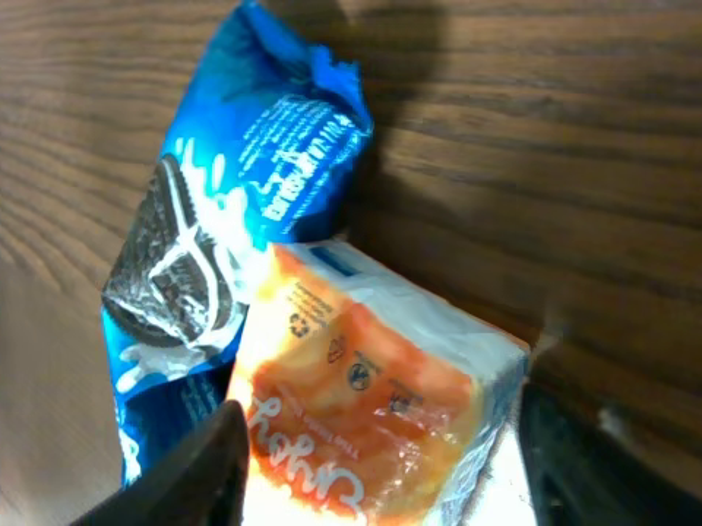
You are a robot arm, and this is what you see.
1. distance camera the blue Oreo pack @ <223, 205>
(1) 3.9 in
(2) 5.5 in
1
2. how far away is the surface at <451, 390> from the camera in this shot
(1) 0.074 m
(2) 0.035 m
1
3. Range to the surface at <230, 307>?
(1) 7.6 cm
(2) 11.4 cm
2
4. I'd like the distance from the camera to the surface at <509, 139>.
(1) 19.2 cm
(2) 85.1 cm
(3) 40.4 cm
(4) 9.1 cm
4
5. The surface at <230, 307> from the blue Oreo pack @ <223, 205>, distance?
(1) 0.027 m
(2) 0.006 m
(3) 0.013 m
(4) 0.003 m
1
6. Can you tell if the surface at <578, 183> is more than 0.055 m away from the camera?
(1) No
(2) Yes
2
